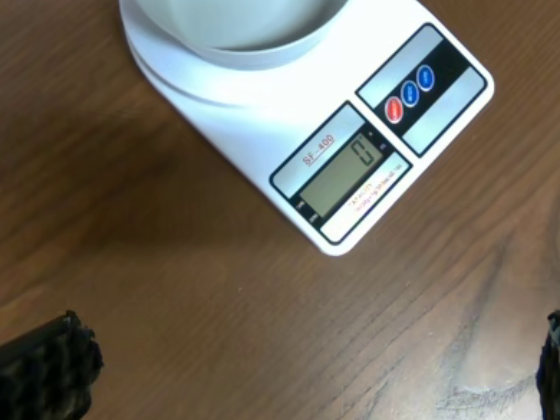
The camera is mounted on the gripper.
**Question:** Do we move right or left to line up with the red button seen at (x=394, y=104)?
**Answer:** right

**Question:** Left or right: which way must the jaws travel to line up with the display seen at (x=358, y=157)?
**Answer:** right

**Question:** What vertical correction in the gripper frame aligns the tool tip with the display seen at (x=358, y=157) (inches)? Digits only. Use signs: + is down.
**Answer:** 1.3

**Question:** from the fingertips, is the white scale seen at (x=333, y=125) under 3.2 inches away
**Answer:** No.

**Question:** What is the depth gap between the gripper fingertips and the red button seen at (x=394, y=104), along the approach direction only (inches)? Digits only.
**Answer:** 7.9

